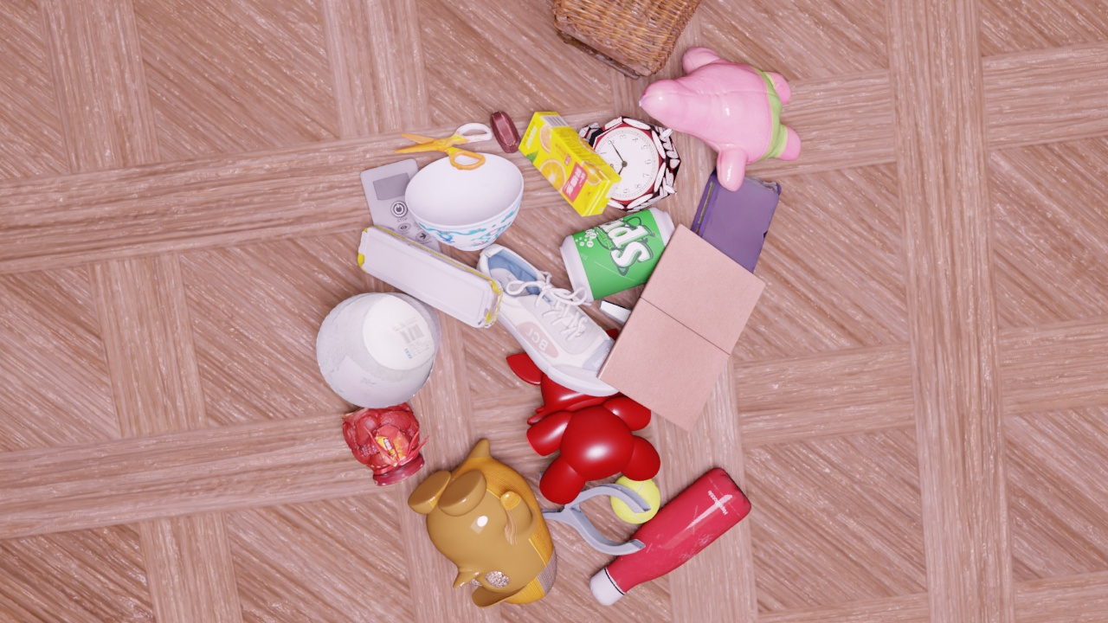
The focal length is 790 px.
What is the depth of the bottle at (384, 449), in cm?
101.8
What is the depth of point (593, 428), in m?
0.940
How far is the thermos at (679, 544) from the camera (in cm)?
104.7
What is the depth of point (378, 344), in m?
0.903
